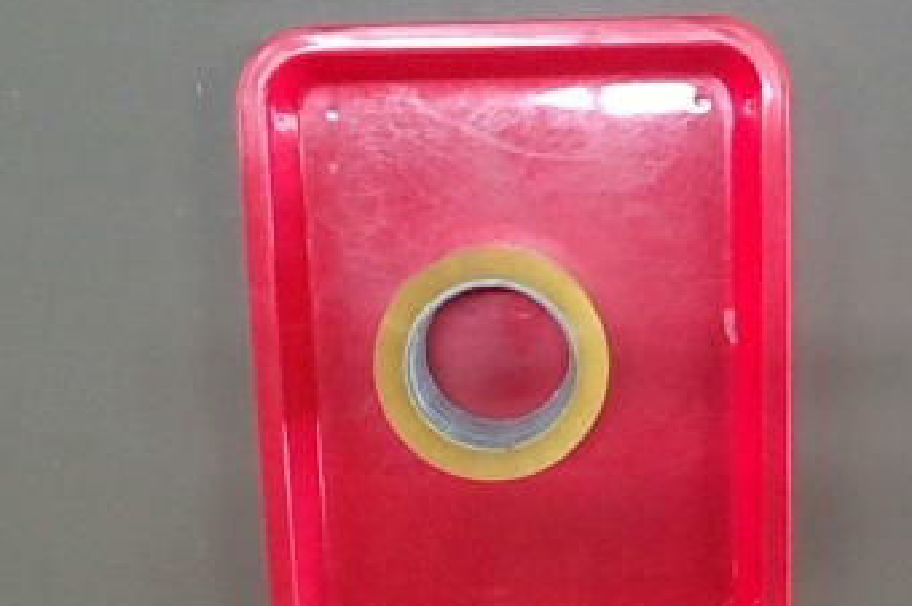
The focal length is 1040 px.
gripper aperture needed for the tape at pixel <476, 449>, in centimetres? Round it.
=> 11
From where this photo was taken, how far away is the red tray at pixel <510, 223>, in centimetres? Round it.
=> 54
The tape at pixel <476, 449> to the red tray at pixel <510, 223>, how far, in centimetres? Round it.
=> 12
